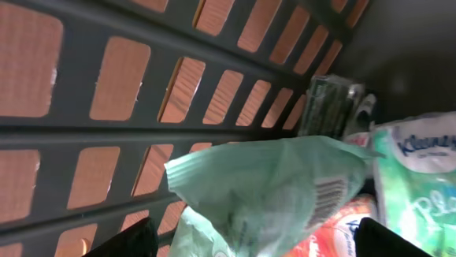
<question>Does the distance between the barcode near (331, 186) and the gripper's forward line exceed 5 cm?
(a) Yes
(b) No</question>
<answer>b</answer>
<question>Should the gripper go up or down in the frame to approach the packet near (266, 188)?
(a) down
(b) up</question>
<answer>b</answer>
